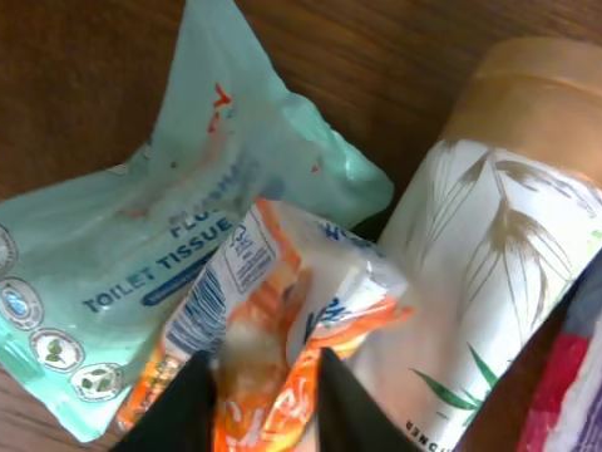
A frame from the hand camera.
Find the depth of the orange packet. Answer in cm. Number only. 9.0
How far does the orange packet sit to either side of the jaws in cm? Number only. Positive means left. -0.8
